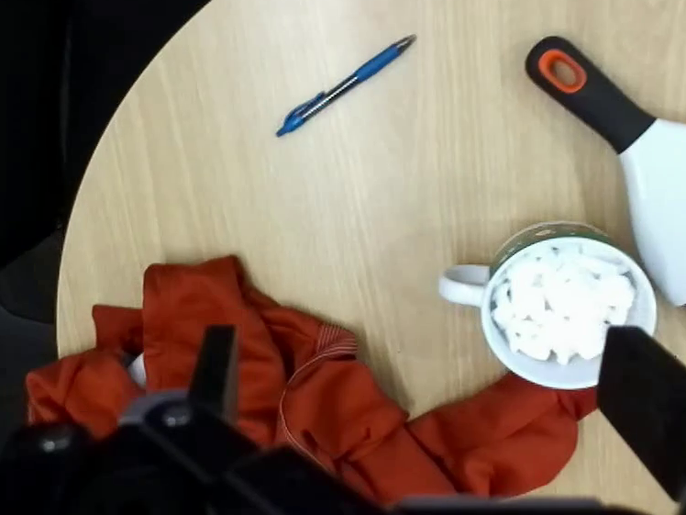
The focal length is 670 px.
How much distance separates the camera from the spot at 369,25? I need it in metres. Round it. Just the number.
0.58
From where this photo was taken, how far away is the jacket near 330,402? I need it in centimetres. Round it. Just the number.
62
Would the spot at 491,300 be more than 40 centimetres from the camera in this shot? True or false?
true
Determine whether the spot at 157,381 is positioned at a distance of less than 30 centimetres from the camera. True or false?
false
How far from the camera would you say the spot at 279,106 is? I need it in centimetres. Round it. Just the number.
61
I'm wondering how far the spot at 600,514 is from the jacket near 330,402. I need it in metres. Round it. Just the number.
0.53
